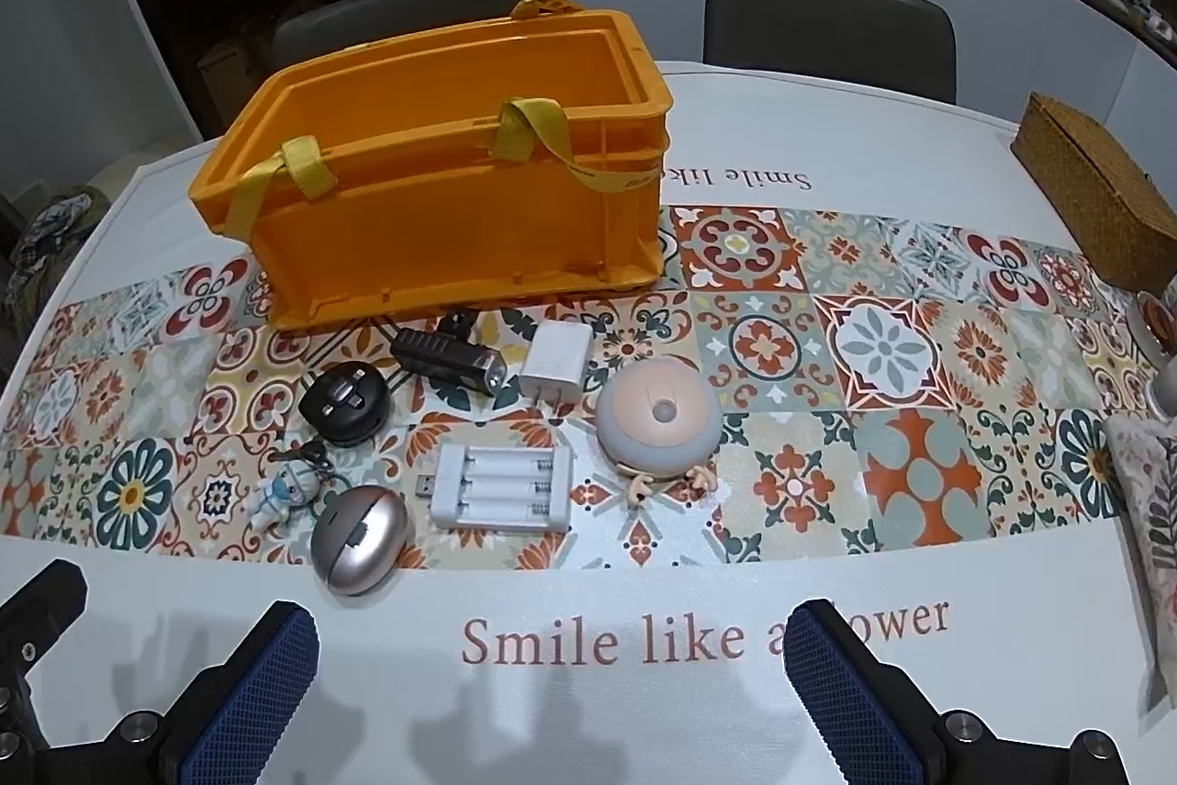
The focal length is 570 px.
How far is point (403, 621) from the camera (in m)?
0.292
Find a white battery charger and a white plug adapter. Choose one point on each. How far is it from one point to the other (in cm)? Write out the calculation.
White battery charger: pixel (501, 489), depth ≈ 31.5 cm
White plug adapter: pixel (556, 361), depth ≈ 33.5 cm
Difference across the image ≈ 8.1 cm
Depth difference = 33.5 − 31.5 = 2.0 cm
Straight-line distance = √(difference across the image² + depth difference²) = √(8.1² + 2.0²) = 8.3 cm
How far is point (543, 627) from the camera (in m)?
0.284
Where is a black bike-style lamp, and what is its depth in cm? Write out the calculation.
Position in the image: (446, 356)
Edge pixels: (442, 381), (463, 308)
Apparent span = √((463 − 442)² + (381 − 308)²) = 76 px
Physical span ≈ 4.9 cm
Distance from the camera = focal length × physical span / apparent span = 570 × 4.9 / 76 = 36.8 cm
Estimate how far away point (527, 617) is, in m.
0.287
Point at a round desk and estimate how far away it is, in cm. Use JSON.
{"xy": [634, 779], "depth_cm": 24.3}
